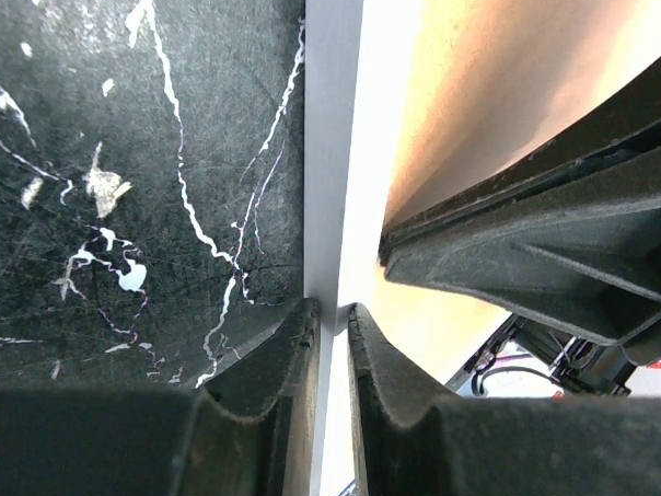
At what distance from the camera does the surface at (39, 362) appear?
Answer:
I'd say 9.0 centimetres.
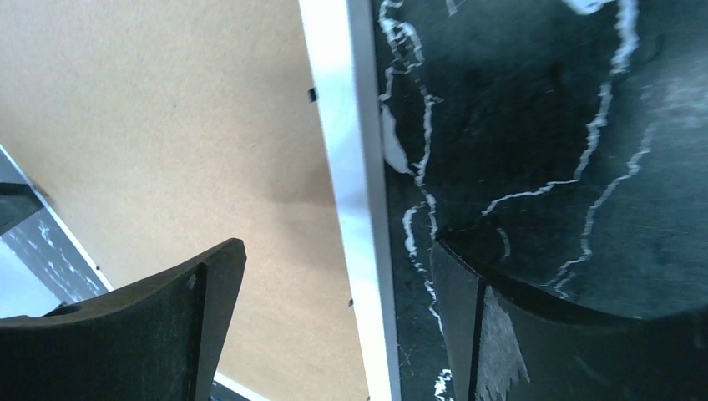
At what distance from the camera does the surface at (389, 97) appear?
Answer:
I'd say 12.3 centimetres.
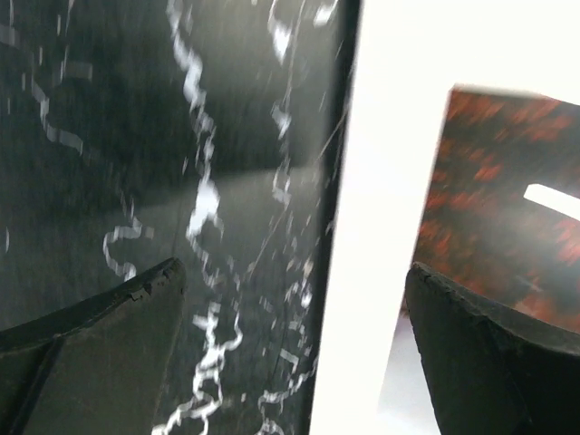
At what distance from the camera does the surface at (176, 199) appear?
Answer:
I'd say 17.9 centimetres.
